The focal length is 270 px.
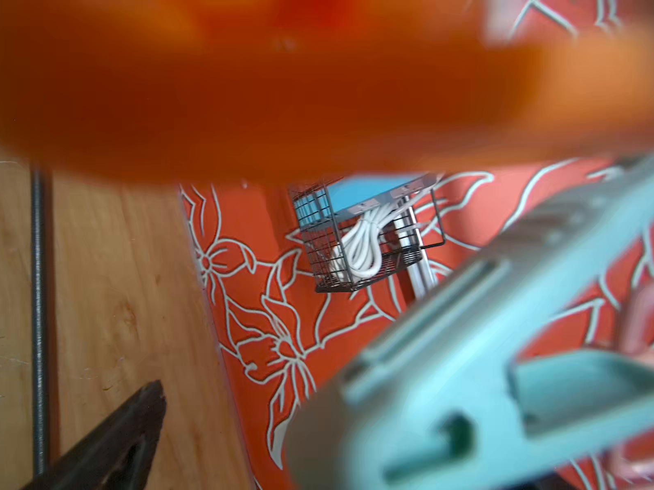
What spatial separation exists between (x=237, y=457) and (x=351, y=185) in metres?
0.505

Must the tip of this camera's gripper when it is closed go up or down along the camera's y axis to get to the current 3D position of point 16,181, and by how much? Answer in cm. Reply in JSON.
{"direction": "up", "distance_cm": 11.6}

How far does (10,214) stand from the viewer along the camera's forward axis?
264 mm

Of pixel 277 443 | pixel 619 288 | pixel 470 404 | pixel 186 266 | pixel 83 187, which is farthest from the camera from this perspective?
pixel 277 443

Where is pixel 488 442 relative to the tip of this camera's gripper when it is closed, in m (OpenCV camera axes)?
(0.043, -0.011, -0.035)

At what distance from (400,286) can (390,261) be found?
6.3cm

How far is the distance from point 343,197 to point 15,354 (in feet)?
1.218

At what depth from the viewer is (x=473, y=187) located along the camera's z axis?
42.1 cm

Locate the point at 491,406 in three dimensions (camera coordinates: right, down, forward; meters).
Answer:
(0.033, 0.030, 0.060)

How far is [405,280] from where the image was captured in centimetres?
45.4

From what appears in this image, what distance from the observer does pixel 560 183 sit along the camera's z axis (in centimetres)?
39.7

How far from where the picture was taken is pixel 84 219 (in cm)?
33.7

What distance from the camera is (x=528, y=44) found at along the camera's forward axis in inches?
2.96

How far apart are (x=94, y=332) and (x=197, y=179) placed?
0.359 metres

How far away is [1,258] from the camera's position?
9.83 inches

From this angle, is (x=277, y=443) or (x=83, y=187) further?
(x=277, y=443)

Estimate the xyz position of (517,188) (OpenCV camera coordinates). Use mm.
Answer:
(259, -73, 409)

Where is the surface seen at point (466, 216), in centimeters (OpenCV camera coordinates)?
(20.0, -4.0, 42.5)

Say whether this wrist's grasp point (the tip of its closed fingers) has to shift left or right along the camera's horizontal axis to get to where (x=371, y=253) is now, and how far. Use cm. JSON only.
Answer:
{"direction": "right", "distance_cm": 5.8}

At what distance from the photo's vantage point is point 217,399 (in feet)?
1.588

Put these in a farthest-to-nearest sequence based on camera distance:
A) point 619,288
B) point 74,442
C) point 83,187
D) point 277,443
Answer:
point 277,443
point 619,288
point 83,187
point 74,442

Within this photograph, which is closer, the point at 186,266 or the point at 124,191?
the point at 124,191

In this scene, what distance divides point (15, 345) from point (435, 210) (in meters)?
0.528

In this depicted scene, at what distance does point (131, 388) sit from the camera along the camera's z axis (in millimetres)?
346

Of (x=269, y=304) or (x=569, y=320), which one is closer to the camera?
(x=569, y=320)

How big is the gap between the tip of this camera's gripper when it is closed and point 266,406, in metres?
0.514

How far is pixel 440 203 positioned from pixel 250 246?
1.108 ft
